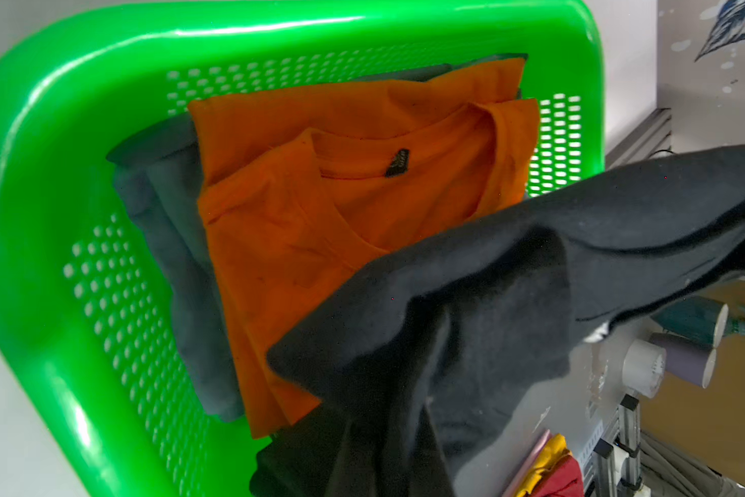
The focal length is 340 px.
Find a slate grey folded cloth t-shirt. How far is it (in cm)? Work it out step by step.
Pixel: (184, 291)
Opposite edges: (147, 128), (215, 415)
Apparent size = sqrt((215 - 147)**2 + (415 - 128)**2) = 295 px
Physical size ~ 15.6 cm
Distance = focal length * physical size / apparent size = 340 * 15.6 / 295 = 18.0 cm
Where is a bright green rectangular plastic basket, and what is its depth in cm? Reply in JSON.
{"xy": [16, 174], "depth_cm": 9.7}
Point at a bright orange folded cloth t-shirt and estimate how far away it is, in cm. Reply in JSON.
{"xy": [333, 215], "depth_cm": 18.6}
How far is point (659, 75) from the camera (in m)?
0.636
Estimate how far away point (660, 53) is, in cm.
62.0
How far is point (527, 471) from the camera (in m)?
0.482
